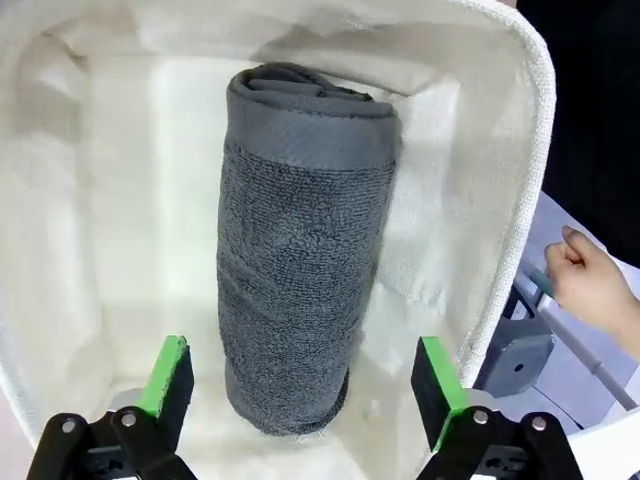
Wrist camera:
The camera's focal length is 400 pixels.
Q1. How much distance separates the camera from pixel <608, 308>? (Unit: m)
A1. around 0.328 m

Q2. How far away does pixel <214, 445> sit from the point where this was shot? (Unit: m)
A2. around 0.240 m

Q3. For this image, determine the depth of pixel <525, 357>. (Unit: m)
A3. around 1.239 m

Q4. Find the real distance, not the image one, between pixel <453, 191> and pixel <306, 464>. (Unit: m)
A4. around 0.197 m

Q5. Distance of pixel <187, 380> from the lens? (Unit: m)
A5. around 0.123 m

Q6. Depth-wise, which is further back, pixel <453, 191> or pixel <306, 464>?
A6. pixel <306, 464>

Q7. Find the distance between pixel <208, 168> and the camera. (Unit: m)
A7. around 0.224 m

